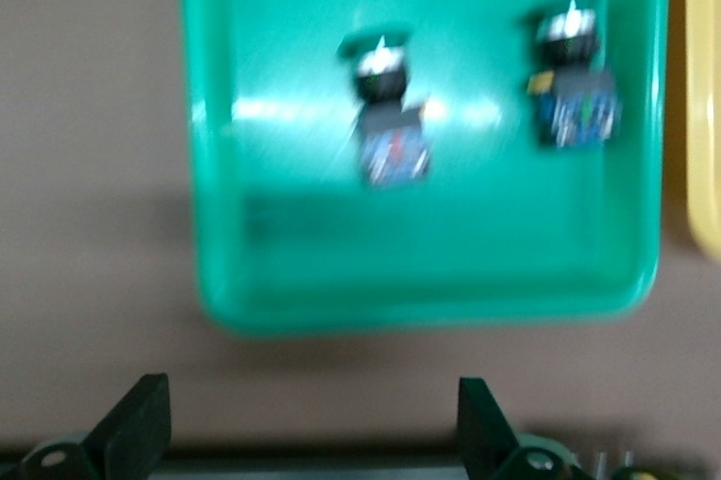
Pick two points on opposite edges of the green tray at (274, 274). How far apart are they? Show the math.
Actual size ≈ 25.2 cm
Edge pixels: (189, 119), (663, 119)
Size in the image = 663 - 189 = 474 px
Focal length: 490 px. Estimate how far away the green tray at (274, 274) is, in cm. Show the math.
Depth = focal length * actual size / size in the image = 490 * 25.2 / 474 = 26.1 cm
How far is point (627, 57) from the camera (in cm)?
27.2
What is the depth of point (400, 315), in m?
0.271
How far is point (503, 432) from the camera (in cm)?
11.6
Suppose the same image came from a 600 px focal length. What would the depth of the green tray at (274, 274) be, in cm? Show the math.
Depth = focal length * actual size / size in the image = 600 * 25.2 / 474 = 31.9 cm
